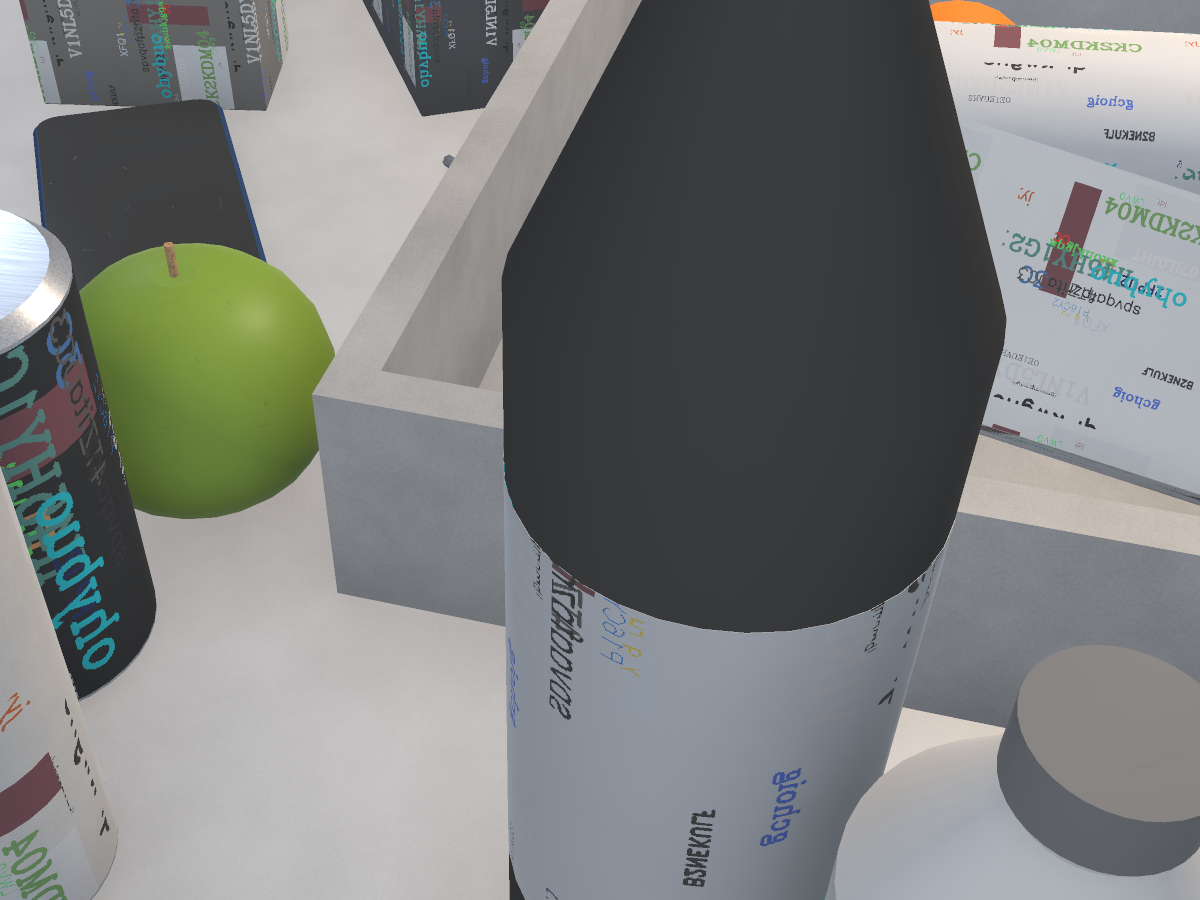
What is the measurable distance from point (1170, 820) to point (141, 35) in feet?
1.763

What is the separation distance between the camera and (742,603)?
209mm

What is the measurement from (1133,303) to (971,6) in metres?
0.229

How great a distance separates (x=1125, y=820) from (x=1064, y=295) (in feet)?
0.719

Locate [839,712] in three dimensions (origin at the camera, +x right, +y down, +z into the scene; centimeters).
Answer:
(3.9, 4.3, 23.3)

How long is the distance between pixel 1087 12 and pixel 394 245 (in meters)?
0.334

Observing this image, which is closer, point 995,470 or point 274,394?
point 274,394

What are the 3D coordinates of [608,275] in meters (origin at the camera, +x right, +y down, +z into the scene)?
(0.001, -0.023, 0.191)

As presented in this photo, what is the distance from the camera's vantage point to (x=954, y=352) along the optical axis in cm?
19.5

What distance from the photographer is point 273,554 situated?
0.427 m

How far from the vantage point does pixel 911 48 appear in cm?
17.9

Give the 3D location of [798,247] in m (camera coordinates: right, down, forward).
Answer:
(0.025, -0.025, 0.181)

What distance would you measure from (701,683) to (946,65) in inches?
12.08

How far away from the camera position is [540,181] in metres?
0.520

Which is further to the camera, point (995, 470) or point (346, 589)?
point (995, 470)

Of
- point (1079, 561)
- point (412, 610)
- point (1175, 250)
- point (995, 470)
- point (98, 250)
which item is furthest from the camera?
point (98, 250)

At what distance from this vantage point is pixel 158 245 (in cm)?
53.0

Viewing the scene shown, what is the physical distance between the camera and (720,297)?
7.24 inches

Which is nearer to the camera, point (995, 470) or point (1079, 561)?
point (1079, 561)

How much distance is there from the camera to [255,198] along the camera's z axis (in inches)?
22.48

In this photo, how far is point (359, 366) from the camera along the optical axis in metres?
0.376

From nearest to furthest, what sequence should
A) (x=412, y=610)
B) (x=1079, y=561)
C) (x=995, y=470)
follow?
(x=1079, y=561) < (x=412, y=610) < (x=995, y=470)

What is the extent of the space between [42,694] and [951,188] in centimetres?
21.1
